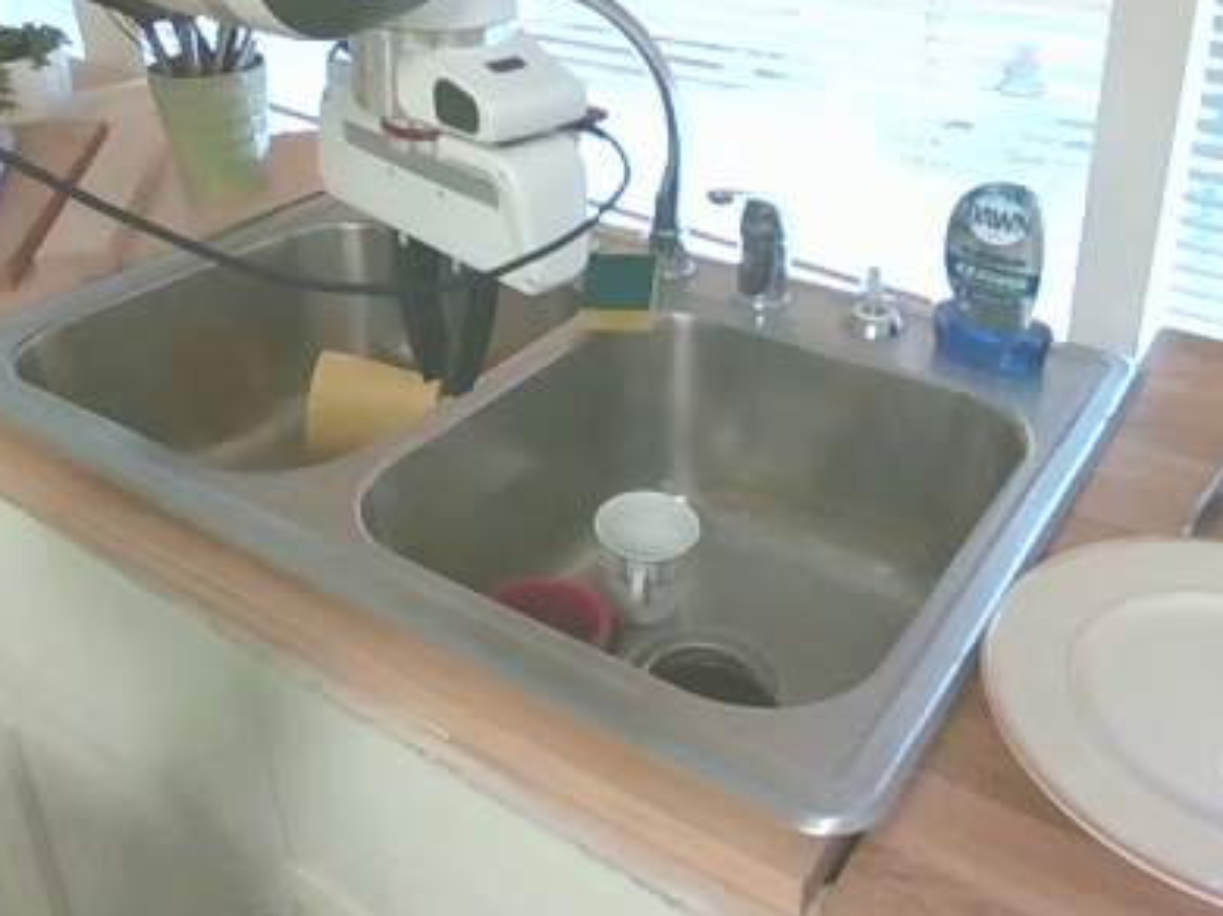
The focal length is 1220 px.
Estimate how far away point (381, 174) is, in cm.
68.4
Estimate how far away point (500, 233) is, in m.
0.617
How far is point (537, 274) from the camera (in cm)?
60.7
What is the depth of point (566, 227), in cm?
61.1
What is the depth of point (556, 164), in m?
0.602
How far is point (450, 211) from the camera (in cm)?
64.4
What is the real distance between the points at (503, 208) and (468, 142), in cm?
3.7
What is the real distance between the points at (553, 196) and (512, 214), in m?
0.022
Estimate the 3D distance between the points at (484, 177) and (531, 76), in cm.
5.6
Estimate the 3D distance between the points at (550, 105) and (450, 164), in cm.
7.3
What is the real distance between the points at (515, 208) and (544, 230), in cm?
1.9
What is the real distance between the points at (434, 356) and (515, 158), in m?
0.179
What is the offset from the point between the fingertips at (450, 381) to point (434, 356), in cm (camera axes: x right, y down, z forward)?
-0.9, -1.5, -0.4
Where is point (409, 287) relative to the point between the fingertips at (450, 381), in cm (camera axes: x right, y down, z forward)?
-2.1, -5.6, -1.8
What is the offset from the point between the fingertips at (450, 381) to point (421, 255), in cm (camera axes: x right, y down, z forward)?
-1.1, -7.4, -3.7
